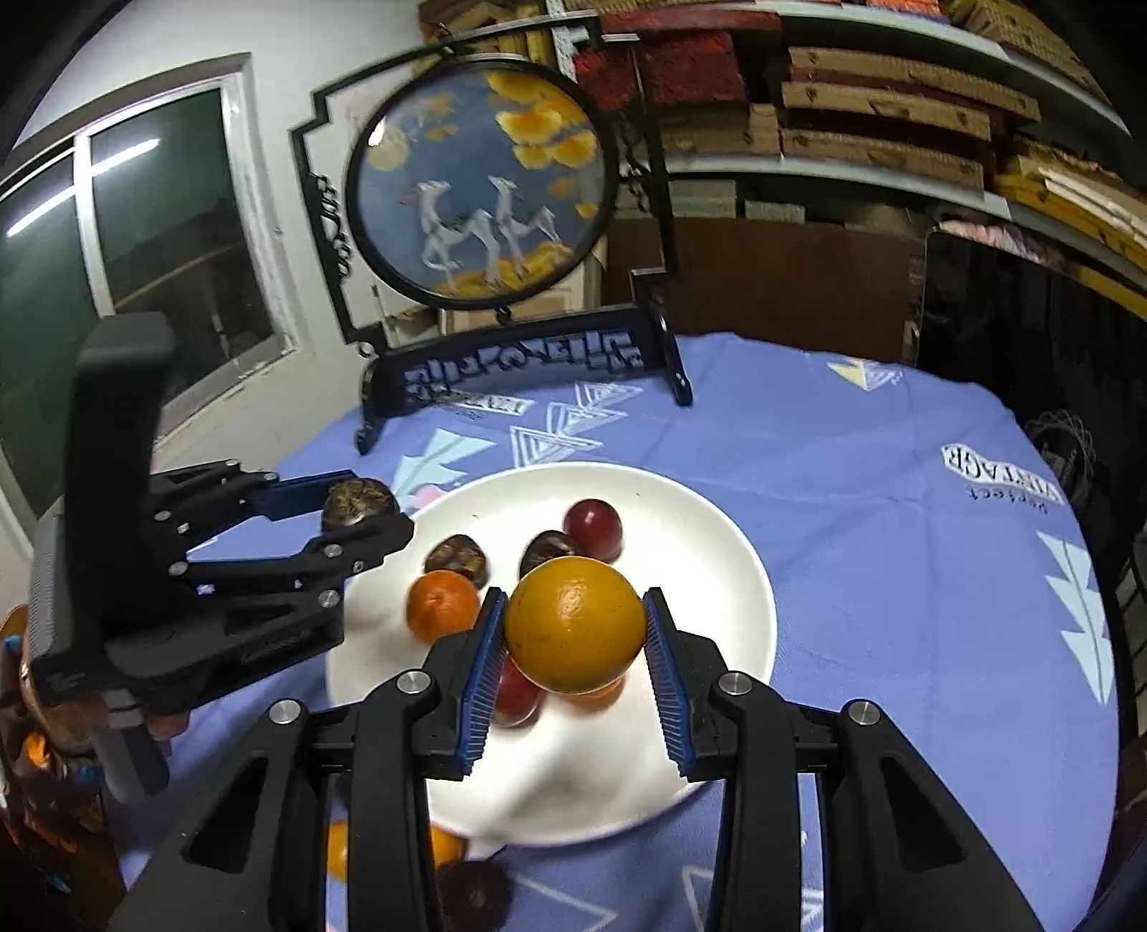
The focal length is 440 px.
the yellow-orange round fruit located at (575, 616) depth from viewpoint: 9.9 centimetres
more distant: the white round plate or the orange located at (444, 603): the orange
true distance the yellow-orange round fruit located at (575, 616) to the orange located at (444, 603): 15.4 centimetres
the yellow-orange round fruit located at (575, 616) breadth: 3.4 centimetres
